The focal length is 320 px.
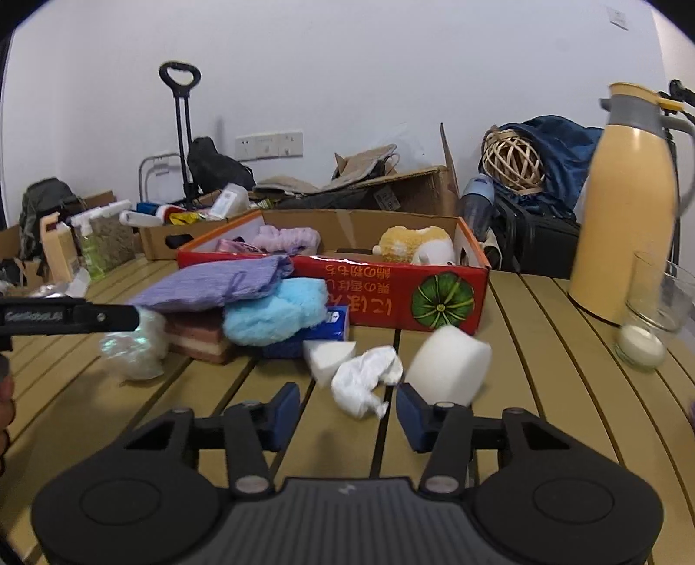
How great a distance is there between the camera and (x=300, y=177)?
102.4 cm

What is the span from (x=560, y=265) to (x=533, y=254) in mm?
232

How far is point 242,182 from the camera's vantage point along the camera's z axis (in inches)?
33.67

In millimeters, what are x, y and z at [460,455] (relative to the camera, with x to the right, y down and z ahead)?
(26, 32, 66)

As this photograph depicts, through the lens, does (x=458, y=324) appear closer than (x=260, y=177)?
Yes

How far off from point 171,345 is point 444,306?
256mm

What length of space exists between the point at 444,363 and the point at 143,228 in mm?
592

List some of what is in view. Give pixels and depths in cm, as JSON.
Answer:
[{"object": "slatted table", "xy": [543, 357], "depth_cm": 26.2}, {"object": "white sponge block", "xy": [448, 365], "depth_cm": 18.0}, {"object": "crumpled white cloth", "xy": [365, 383], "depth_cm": 22.5}, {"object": "yellow plush", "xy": [413, 244], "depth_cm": 41.8}, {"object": "red box", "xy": [391, 300], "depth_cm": 29.4}]

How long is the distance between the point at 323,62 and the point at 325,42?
7.9cm

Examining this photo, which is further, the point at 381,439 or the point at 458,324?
the point at 458,324

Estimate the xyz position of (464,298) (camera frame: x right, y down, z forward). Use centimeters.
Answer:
(10.4, -1.5, 27.9)

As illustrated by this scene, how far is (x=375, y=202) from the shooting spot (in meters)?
0.65

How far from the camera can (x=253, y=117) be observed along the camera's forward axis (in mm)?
945

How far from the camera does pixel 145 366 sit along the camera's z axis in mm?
219

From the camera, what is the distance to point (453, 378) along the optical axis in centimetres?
17.8

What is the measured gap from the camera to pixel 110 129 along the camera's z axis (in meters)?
1.01

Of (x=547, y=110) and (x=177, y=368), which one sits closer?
(x=177, y=368)

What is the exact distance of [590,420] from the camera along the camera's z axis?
187 mm
